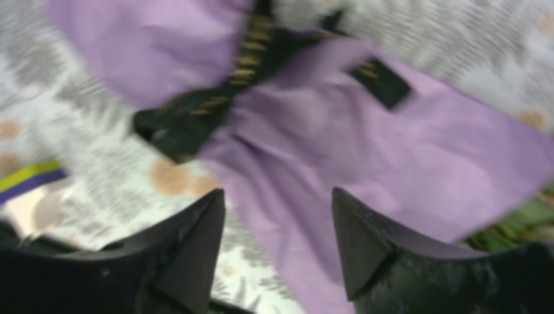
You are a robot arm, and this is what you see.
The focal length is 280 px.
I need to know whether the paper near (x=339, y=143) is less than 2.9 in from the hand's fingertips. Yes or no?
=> no
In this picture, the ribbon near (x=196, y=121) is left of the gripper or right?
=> left
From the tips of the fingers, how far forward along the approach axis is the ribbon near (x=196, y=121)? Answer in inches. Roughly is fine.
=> 3 in
